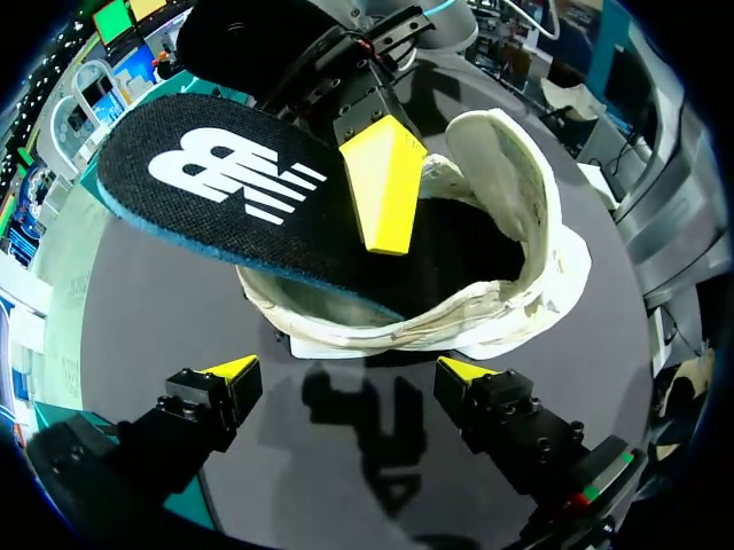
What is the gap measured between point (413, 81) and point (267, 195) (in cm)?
50.7

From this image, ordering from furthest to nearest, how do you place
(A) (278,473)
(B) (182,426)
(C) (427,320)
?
(A) (278,473) → (C) (427,320) → (B) (182,426)

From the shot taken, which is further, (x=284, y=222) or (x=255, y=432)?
(x=255, y=432)

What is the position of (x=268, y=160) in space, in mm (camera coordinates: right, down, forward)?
(-28, -36, 67)

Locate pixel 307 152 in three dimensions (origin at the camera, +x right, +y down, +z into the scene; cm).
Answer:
(-1.8, -4.4, 7.8)

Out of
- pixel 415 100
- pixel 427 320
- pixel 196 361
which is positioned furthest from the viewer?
pixel 415 100

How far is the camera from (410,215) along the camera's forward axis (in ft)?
0.245

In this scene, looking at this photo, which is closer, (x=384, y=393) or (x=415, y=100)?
(x=384, y=393)

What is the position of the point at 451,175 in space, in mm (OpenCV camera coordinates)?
(51, -55, 120)

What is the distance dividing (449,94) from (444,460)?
0.549 metres

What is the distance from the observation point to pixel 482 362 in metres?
0.178

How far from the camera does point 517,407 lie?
0.054m

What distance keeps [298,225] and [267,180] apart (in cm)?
1.7

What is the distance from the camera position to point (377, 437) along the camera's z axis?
0.163 metres

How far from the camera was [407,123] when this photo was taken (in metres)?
0.071

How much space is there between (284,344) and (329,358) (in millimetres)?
43

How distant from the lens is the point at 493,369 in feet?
0.572

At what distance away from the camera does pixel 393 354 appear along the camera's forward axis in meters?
0.190

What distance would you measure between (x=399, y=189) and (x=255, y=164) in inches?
1.78

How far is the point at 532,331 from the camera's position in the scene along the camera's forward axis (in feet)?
0.474

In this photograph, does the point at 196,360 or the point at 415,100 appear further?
the point at 415,100

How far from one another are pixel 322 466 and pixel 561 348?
0.811 feet

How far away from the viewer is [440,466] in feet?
0.479
